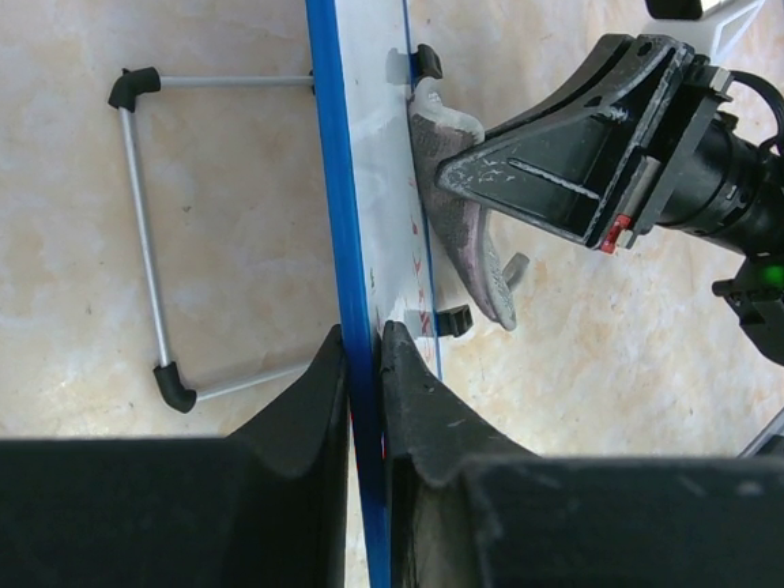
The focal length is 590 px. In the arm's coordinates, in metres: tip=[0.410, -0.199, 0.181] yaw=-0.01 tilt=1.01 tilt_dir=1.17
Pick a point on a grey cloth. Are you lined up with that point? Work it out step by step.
Grey cloth: at (445, 128)
Where the gripper would land if it went straight down: (195, 309)
Gap right in the image ≈ 0.089 m
Gap up in the image ≈ 0.084 m
Image right, in the arm's axes = (cos(yaw), sin(yaw)) = (cos(-0.01), sin(-0.01)) = (1.000, -0.010)
Image up, in the arm's axes = (-sin(yaw), cos(yaw)) = (0.010, 1.000)
Move = gap right * image right + gap up * image up = 0.089 * (1.000, -0.010) + 0.084 * (0.010, 1.000) = (0.090, 0.083) m
New position = tip + move = (0.410, -0.199) + (0.090, 0.083) = (0.500, -0.116) m
Distance to move = sqrt(0.090^2 + 0.083^2) = 0.122 m
Lined up (within 0.02 m)? 0.122 >= 0.02, so no
